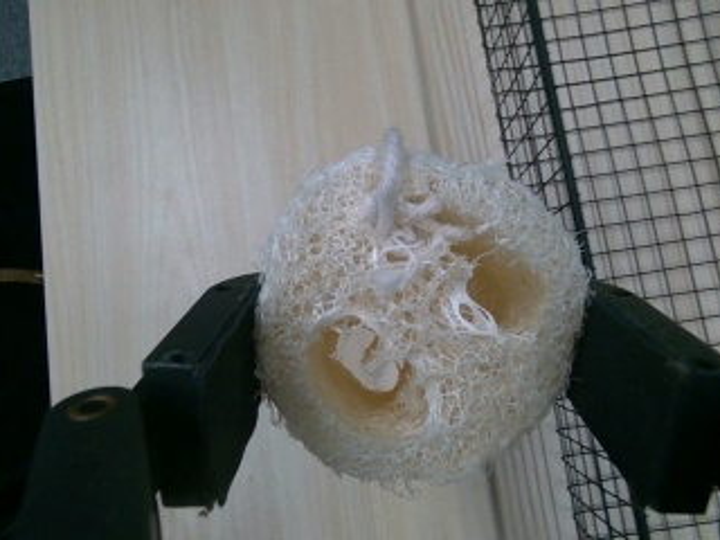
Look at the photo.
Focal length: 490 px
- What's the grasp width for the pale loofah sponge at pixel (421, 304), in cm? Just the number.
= 4.9
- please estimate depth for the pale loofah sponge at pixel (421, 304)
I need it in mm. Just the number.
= 71
